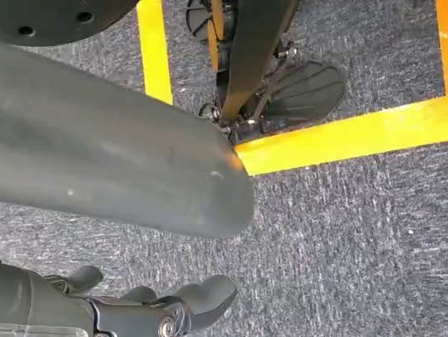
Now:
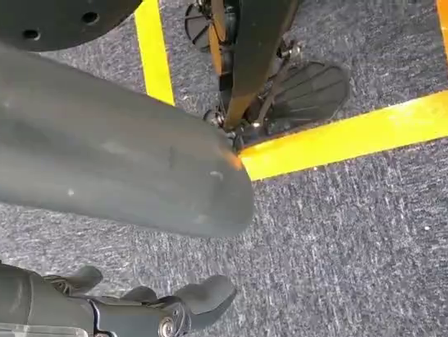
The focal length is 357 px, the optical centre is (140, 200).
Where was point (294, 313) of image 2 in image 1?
[278, 308]
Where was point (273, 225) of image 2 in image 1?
[263, 221]
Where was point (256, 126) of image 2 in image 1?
[251, 122]
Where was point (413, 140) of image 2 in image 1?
[403, 145]
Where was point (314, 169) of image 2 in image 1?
[306, 168]
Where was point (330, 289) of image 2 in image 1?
[314, 287]
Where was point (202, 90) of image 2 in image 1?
[200, 83]
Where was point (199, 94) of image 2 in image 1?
[197, 87]
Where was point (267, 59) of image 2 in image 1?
[264, 58]
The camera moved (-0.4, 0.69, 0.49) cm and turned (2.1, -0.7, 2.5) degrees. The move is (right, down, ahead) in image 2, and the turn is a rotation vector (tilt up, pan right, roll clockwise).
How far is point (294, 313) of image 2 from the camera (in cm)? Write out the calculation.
Same point in image 1: (278, 308)
Lens distortion: small
With the camera's turn undone = (278, 308) rotated by (-2.1, 0.7, -2.5) degrees = (290, 317)
Parallax in x = 290 − 294 = -4 px, too small to triangulate
Depth by eye ≈ 52.6 cm
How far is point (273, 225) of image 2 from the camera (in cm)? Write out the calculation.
Same point in image 1: (263, 221)
Lens distortion: small
With the camera's turn undone = (263, 221) rotated by (-2.1, 0.7, -2.5) degrees = (269, 229)
Parallax in x = 269 − 273 = -4 px, too small to triangulate
Depth by eye ≈ 54.9 cm
